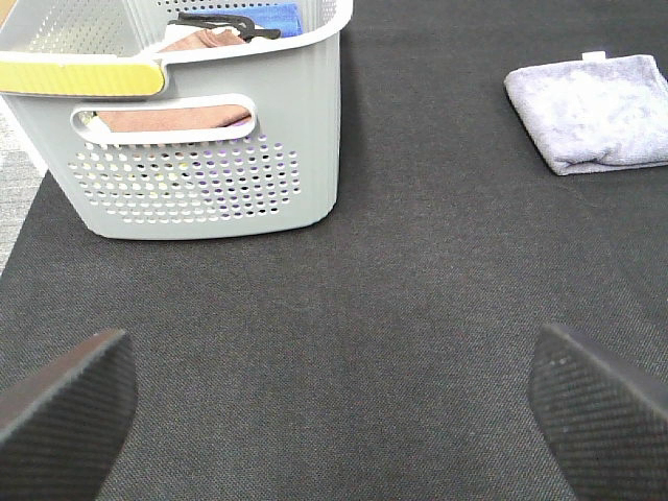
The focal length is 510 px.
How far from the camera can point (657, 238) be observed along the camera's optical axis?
0.43 metres

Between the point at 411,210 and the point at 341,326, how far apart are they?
0.13m

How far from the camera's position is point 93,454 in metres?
0.09

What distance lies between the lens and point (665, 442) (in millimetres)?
74

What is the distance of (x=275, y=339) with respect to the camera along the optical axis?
0.39m

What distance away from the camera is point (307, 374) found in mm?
366

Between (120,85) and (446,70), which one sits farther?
(446,70)

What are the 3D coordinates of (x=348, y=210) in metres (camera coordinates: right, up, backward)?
(0.014, 0.016, -0.464)

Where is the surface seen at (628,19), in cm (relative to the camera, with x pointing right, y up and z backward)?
(36.3, 25.5, -63.7)

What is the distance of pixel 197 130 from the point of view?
346 millimetres

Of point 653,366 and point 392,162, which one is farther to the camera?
point 392,162

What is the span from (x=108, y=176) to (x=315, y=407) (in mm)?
223

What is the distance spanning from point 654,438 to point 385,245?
0.36m

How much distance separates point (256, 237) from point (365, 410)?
0.18 meters

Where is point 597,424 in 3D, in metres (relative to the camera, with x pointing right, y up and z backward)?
(0.046, -0.034, -0.091)

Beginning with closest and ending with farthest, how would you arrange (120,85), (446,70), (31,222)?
(120,85)
(31,222)
(446,70)

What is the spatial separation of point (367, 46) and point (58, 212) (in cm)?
39.2

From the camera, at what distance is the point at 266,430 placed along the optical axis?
1.124 ft

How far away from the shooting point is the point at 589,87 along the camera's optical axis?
519 mm

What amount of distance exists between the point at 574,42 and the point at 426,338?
17.10 inches

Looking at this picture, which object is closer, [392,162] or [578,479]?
[578,479]

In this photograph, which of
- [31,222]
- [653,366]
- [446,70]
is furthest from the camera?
[446,70]

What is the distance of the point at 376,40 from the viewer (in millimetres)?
639
